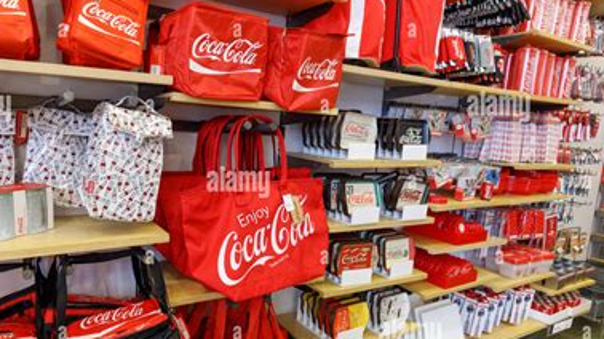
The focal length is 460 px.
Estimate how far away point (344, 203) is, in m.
1.65
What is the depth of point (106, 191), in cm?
109.2
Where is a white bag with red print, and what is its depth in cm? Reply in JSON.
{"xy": [125, 162], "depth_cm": 110.2}
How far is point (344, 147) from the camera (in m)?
1.59
